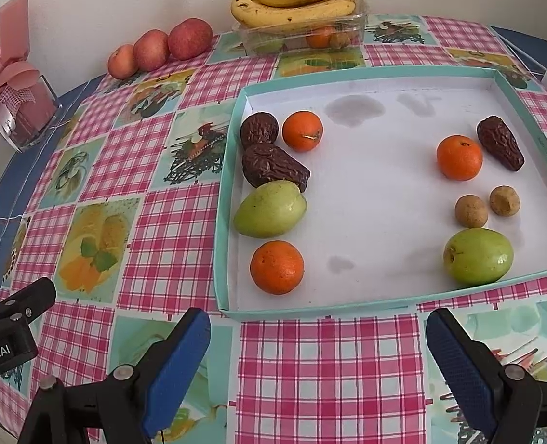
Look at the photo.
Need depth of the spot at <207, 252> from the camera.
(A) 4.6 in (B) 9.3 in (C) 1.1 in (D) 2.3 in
(B)
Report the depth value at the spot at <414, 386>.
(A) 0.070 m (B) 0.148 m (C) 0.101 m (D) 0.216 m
(B)
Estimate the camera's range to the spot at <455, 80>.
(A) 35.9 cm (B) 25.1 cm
(B)
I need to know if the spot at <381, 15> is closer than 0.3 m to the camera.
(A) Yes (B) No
(B)
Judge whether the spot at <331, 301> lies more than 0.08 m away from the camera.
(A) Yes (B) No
(A)
